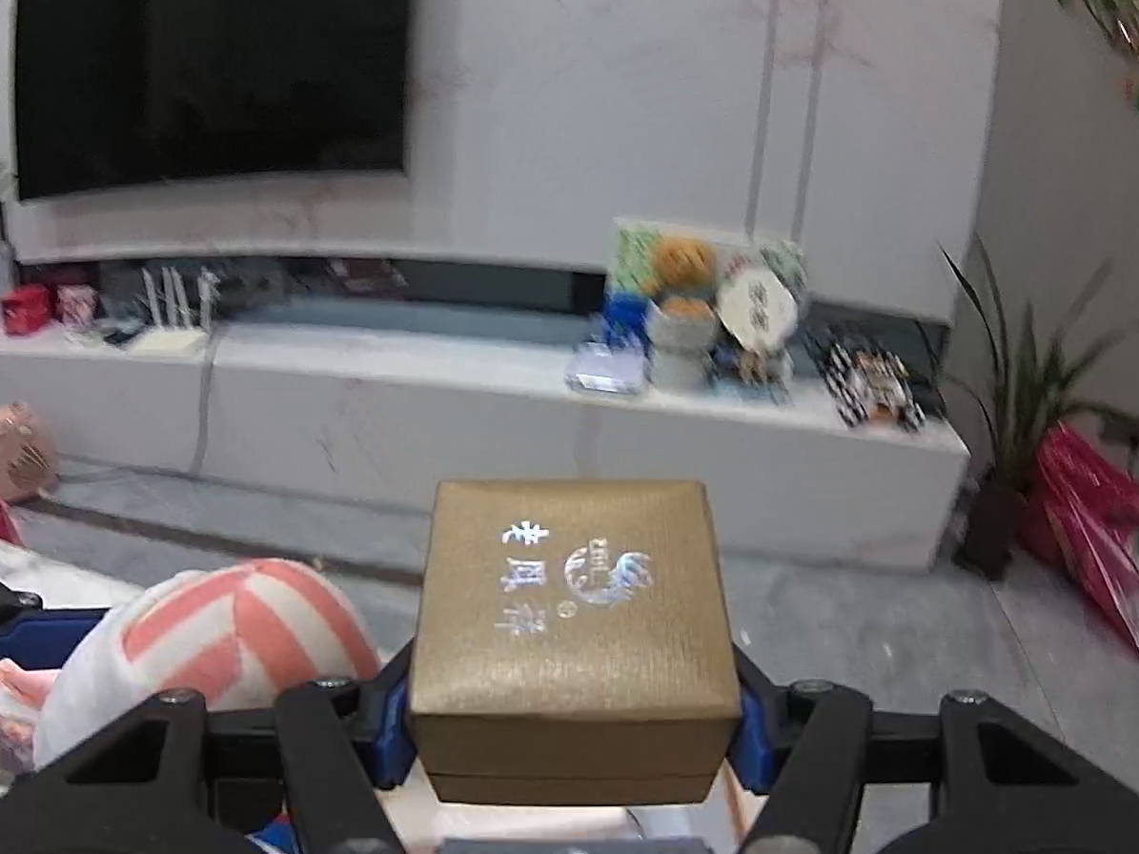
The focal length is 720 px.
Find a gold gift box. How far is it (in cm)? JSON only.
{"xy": [569, 631], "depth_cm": 11.0}
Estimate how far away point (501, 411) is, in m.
1.369
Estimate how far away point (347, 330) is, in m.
1.604
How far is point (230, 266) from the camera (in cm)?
156.3
